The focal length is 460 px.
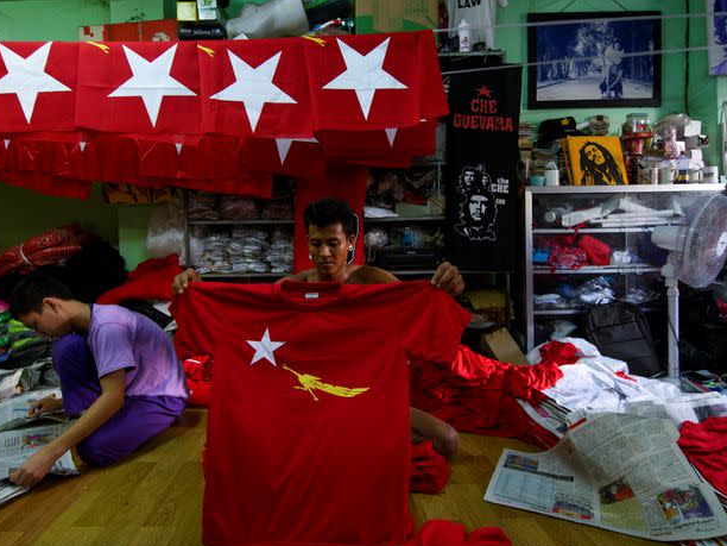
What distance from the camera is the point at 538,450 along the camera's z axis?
2149mm

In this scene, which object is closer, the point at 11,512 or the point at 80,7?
the point at 11,512

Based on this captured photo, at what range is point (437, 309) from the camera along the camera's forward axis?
1436 millimetres

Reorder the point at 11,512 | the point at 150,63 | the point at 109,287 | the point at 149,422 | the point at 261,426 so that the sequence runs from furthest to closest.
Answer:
the point at 109,287 → the point at 150,63 → the point at 149,422 → the point at 11,512 → the point at 261,426

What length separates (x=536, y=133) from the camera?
3694mm

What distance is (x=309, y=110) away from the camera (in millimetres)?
2439

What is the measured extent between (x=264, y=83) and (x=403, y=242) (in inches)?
58.7

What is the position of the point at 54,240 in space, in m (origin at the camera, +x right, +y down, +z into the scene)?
(-2.28, -0.24, 3.21)

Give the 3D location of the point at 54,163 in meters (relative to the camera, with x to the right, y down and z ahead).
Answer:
(-1.91, -0.67, 2.70)

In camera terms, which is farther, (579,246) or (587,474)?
(579,246)

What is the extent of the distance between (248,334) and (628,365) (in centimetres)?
271

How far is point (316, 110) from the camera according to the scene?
2.40m

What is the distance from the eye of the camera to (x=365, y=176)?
3.07 metres

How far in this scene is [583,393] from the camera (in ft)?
7.60

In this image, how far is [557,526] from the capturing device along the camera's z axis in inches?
60.2

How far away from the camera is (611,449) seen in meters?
1.73

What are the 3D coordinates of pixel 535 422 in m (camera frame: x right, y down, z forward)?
(0.79, 0.69, 2.19)

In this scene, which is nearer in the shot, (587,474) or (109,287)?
(587,474)

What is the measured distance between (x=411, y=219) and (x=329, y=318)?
203 cm

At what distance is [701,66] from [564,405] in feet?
10.6

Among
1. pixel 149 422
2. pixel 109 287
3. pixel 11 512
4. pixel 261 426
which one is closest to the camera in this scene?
pixel 261 426

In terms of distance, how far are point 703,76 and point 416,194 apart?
2474mm

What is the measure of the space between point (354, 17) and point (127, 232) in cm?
234
